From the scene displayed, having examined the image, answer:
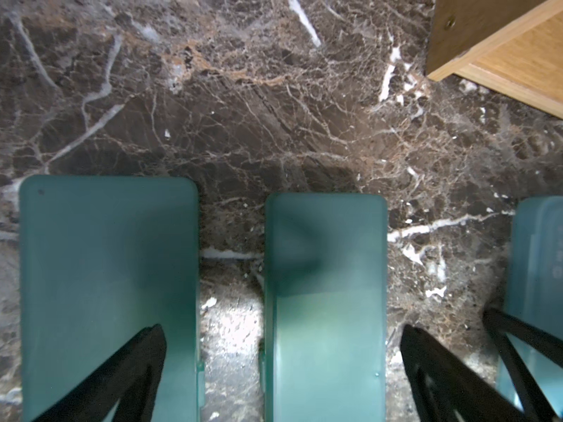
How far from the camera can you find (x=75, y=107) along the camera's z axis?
0.409ft

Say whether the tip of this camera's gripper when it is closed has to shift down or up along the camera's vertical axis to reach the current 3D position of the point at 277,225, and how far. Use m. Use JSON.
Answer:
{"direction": "up", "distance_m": 0.042}

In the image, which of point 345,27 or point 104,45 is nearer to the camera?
point 104,45

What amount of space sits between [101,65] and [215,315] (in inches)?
5.59

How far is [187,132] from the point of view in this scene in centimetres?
13.6

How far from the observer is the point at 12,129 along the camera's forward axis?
119 mm

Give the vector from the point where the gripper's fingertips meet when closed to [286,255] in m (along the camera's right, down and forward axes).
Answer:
(0.000, -0.027, 0.027)

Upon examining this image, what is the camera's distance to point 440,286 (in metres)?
0.173

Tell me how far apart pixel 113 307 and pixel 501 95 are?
0.291 metres

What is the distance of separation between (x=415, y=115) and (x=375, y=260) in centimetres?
10.7

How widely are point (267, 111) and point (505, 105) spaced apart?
19.5cm

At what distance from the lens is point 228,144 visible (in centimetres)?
14.1

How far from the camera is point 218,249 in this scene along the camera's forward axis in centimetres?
14.1

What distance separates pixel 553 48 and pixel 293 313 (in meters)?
0.256

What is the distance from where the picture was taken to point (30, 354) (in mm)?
100

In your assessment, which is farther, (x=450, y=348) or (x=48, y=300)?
(x=450, y=348)

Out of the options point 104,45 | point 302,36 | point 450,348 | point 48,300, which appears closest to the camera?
point 48,300

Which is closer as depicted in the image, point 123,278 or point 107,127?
point 123,278

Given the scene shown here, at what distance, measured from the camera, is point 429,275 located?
0.560ft

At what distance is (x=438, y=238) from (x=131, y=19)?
0.234m

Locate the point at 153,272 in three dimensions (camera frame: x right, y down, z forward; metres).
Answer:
(-0.058, 0.026, 0.109)

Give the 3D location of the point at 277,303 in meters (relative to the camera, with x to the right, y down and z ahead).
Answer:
(-0.002, 0.044, 0.123)

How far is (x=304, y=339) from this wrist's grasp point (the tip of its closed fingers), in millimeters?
34

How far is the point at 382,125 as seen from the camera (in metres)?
0.161

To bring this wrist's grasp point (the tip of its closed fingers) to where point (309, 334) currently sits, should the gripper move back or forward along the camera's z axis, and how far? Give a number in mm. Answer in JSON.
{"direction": "forward", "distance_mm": 29}

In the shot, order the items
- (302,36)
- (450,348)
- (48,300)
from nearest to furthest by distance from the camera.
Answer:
(48,300), (302,36), (450,348)

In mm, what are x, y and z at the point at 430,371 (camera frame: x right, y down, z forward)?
(51, 51, 80)
